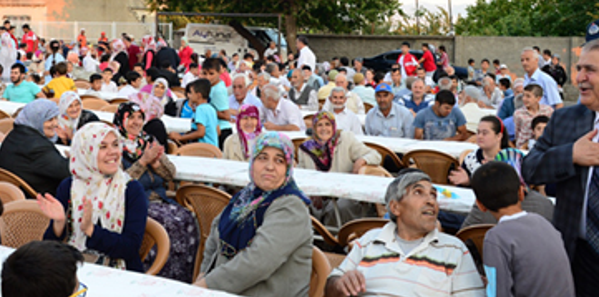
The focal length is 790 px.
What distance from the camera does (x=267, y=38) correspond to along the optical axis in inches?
1120

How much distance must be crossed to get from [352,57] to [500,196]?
27478 mm

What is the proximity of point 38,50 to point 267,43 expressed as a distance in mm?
8894

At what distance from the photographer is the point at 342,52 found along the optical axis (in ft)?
101

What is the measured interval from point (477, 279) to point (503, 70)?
17.2 meters

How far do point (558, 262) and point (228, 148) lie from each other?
14.3ft

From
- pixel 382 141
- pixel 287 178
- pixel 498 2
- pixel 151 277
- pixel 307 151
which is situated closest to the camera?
pixel 151 277

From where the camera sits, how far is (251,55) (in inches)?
830

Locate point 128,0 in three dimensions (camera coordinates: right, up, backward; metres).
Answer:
(-9.41, 8.17, -42.82)

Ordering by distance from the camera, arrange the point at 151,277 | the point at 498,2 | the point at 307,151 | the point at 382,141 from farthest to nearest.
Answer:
the point at 498,2 → the point at 382,141 → the point at 307,151 → the point at 151,277

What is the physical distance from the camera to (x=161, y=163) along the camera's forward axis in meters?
5.35

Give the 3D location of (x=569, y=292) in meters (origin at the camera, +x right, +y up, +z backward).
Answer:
(1.08, -0.58, -3.33)

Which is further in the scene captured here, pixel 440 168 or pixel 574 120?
pixel 440 168

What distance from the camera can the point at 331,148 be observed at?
6.65 m

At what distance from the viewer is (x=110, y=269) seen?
337 cm

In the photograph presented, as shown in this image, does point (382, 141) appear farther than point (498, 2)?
No

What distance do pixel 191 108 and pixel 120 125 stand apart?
8.15ft

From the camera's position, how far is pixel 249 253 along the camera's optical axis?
3541 millimetres

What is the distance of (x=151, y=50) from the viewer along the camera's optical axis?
1775 cm

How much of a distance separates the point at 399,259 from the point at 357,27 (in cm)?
2827

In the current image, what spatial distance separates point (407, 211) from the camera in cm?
351

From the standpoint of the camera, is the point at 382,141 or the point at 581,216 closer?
the point at 581,216

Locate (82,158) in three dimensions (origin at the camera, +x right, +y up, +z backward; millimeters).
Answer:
(-1179, -54, -4192)
